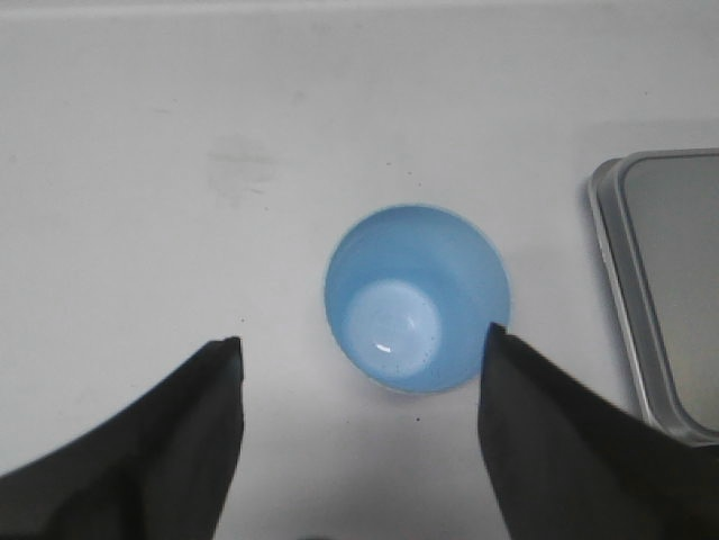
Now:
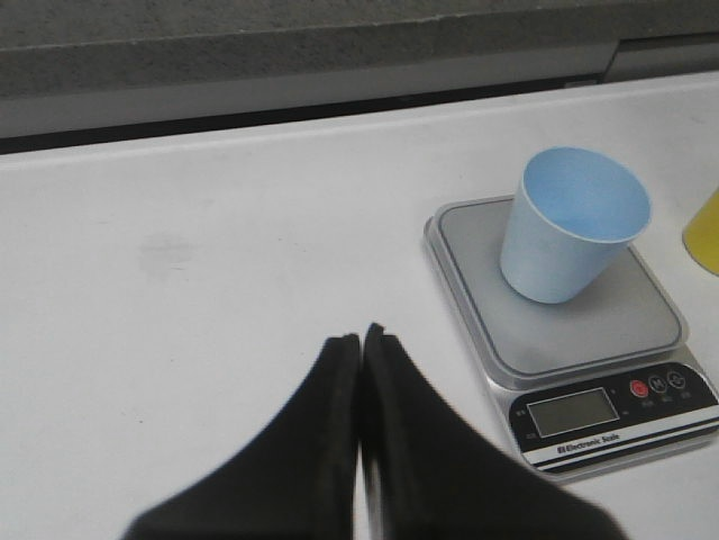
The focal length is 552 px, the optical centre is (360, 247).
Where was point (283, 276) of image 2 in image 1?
hidden
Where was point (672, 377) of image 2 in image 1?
out of view
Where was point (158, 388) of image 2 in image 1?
hidden
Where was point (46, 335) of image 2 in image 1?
[93, 265]
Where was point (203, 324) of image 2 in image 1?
[284, 275]
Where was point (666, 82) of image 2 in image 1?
out of view
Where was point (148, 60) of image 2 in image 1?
out of view
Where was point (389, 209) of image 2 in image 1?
[540, 135]
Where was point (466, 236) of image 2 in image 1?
[658, 208]
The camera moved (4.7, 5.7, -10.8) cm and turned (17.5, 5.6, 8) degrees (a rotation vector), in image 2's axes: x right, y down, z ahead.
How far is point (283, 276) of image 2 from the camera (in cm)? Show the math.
Same point in image 1: hidden, so can't triangulate
Estimated depth ≈ 40.8 cm
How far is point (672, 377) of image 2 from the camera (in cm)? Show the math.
Same point in image 1: out of view, so can't triangulate
Estimated depth ≈ 36.2 cm
